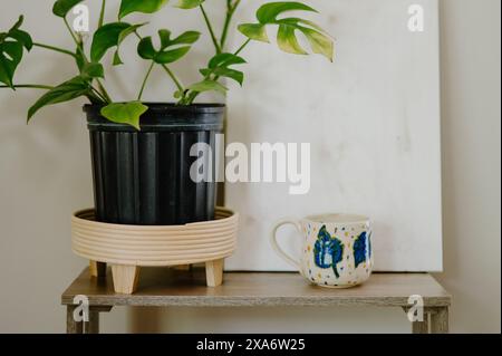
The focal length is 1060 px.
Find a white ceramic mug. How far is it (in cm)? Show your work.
Location: (331, 249)
Edge pixels: (271, 234), (373, 259)
Apparent span = √((373 - 271)² + (259 - 234)²) = 105 px
Actual span ≈ 12.9 cm
Depth = focal length · actual span / apparent span = 1060 · 12.9 / 105 = 130.2 cm
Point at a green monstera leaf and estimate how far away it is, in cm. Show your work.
Location: (61, 94)
Edge pixels: (28, 111), (88, 82)
Apparent span = √((88 - 28)² + (111 - 82)²) = 67 px
Actual span ≈ 7.9 cm
Depth = focal length · actual span / apparent span = 1060 · 7.9 / 67 = 125.0 cm
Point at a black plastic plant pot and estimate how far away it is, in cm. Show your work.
Location: (153, 165)
Edge pixels: (95, 199), (222, 125)
Apparent span = √((222 - 95)² + (199 - 125)²) = 147 px
Actual span ≈ 17.6 cm
Depth = focal length · actual span / apparent span = 1060 · 17.6 / 147 = 126.9 cm
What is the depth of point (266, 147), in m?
1.418
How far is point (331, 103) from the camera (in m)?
1.415
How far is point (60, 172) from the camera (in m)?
1.468
